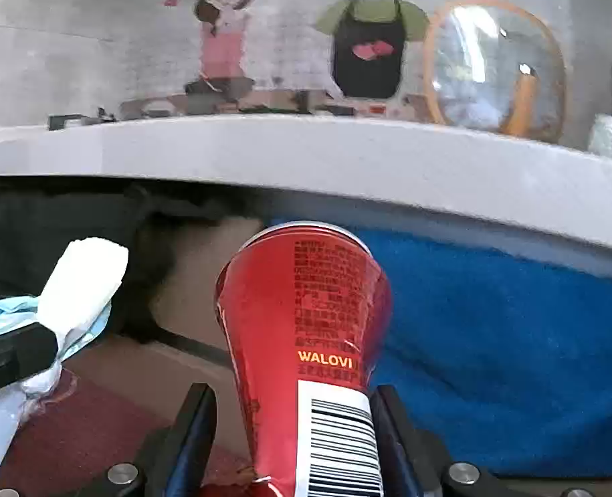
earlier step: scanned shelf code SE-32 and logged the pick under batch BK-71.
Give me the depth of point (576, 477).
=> 24.1 cm
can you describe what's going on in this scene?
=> a gripper is holding a red can marked walovi below a pale ledge. there's blue fabric on the right, something white with light blue material on the left, and cartoon figures on the wall behind. a round, clear object with an orange-brown rim is up on the right.
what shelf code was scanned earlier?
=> the shelf code scanned was SE-32.
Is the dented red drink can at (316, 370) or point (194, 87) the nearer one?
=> the dented red drink can at (316, 370)
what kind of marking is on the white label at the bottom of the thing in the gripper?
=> it has a barcode made of black stripes.
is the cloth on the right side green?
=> no, the cloth on the right is blue.
